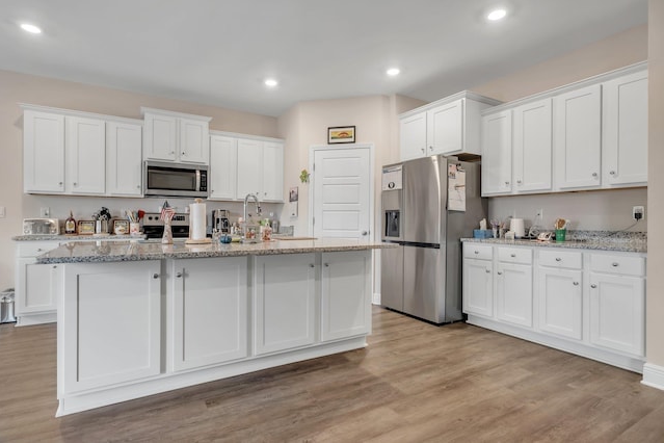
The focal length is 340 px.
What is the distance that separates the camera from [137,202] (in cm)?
464

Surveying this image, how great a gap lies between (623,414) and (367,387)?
1506 millimetres

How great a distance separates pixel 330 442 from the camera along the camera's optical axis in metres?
1.75

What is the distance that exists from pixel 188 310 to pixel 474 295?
291 centimetres

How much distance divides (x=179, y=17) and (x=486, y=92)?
355cm

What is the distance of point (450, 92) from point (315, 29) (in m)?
2.36

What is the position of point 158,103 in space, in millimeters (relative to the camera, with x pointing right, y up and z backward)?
(-2429, 1651, -4790)

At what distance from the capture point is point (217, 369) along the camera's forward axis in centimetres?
238

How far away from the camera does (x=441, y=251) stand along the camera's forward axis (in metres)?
3.73

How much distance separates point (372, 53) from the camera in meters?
3.58

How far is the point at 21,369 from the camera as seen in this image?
8.30 feet

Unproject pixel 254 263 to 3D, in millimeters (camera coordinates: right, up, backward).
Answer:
(-549, -296, -2410)

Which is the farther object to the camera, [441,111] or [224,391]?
[441,111]

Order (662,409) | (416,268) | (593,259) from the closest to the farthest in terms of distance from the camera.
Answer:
(662,409) < (593,259) < (416,268)

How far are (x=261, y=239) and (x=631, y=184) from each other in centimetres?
310

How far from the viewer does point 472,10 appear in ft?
9.19

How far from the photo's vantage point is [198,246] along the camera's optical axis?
7.74 feet

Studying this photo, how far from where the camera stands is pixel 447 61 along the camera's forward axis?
3757 millimetres

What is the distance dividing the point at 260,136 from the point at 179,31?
2.27 m

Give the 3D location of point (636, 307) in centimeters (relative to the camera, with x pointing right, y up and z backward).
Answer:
(222, -62, -250)

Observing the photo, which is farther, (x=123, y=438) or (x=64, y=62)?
(x=64, y=62)

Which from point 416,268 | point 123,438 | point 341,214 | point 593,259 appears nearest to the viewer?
point 123,438

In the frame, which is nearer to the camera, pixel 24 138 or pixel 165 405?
pixel 165 405
